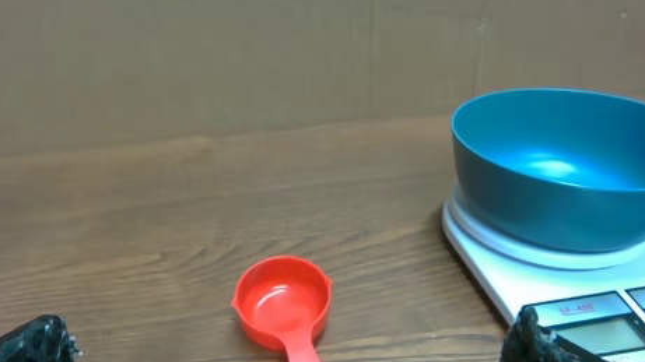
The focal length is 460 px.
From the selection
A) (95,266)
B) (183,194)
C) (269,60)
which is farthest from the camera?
(269,60)

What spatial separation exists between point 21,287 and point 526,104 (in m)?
0.453

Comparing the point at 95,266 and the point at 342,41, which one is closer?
the point at 95,266

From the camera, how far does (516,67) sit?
0.636 m

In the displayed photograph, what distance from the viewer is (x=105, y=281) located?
0.356 m

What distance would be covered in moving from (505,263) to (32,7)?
55.6 centimetres

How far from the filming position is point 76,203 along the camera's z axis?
463 mm

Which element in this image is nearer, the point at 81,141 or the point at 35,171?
the point at 35,171

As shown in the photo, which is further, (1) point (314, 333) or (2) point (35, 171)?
(2) point (35, 171)

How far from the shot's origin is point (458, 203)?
1.234ft

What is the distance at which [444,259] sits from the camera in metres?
0.372

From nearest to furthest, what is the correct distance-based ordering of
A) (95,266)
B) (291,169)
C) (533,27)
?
1. (95,266)
2. (291,169)
3. (533,27)

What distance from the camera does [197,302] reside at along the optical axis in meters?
0.336

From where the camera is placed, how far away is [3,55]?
1.697 feet

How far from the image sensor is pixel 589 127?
39.6 centimetres

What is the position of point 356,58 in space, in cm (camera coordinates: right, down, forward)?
(4.3, -15.9, 59.2)

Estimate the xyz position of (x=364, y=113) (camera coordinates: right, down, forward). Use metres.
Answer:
(0.057, -0.092, 0.631)

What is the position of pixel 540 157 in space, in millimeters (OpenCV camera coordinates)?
(191, -21, 412)

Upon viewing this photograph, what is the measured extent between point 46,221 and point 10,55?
231 mm

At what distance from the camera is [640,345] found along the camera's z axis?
0.910 ft

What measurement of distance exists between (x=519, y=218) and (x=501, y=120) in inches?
5.02

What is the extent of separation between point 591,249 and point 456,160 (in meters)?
0.103

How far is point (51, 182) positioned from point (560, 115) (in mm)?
532
